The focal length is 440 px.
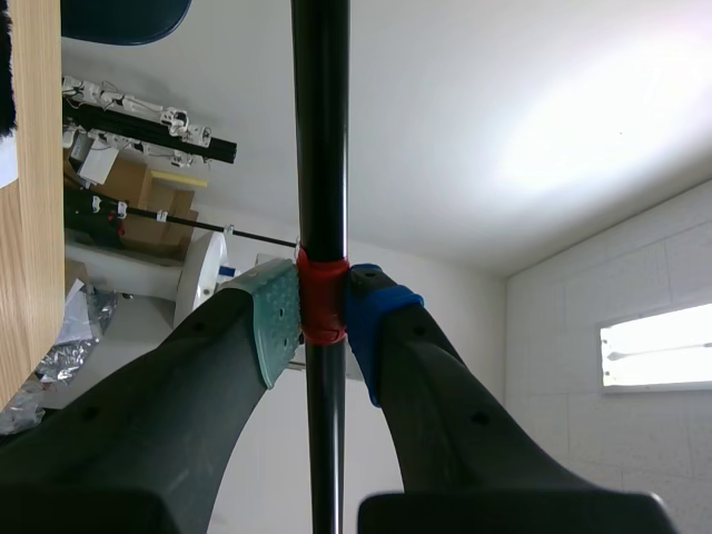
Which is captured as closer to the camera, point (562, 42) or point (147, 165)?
point (562, 42)

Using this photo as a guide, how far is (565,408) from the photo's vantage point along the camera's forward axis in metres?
2.39

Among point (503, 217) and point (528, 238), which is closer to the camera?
point (503, 217)

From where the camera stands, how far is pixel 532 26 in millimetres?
1361

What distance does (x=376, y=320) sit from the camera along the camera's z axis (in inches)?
3.85

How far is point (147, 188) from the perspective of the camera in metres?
2.27

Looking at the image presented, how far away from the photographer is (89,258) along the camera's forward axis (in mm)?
2061

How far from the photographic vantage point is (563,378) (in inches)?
96.89

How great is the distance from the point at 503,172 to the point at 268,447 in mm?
1981

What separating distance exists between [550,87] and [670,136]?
57.2 centimetres

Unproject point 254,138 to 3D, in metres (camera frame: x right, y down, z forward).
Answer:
(-0.515, -0.597, 2.054)

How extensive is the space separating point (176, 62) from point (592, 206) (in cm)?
205.4

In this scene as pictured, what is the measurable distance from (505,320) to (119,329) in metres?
2.48

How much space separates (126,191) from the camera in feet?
7.05

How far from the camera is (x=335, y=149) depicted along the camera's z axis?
0.10 meters

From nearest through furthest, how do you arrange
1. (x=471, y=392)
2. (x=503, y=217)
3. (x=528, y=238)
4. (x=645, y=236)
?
1. (x=471, y=392)
2. (x=645, y=236)
3. (x=503, y=217)
4. (x=528, y=238)

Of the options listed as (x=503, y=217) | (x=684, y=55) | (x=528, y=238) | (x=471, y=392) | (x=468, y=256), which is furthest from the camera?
(x=468, y=256)

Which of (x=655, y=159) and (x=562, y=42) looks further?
(x=655, y=159)

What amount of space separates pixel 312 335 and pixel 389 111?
180.4cm

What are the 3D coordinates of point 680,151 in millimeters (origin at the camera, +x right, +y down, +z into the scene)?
(1312, -467, 1776)

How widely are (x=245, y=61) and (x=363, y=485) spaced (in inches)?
95.09

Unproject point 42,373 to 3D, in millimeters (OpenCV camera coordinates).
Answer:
(-1348, 457, 1806)

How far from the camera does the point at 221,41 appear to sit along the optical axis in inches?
61.37
